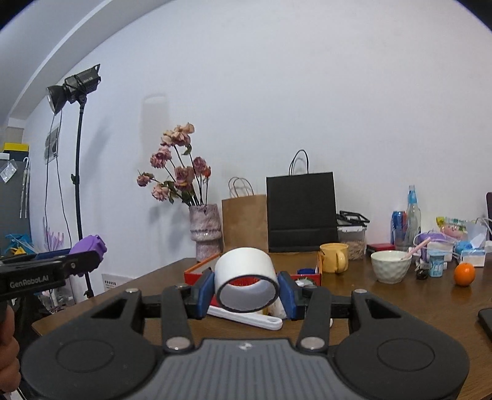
<question>Suppose a lens blur is added that grows stronger with distance from the camera. Which of the tape roll or the yellow ceramic mug would be more blurred?</question>
<answer>The yellow ceramic mug.</answer>
<question>Is the tape roll's pixel column index in the image higher than the yellow ceramic mug's?</question>
<answer>No.</answer>
<question>To drag a cursor across this photo from the yellow ceramic mug to the tape roll, which way would you move the mouse, right or left?</question>
<answer>Left.</answer>
<question>Stretching a string straight from the camera to each, which of the yellow ceramic mug or the tape roll needs less string?</question>
<answer>The tape roll.</answer>
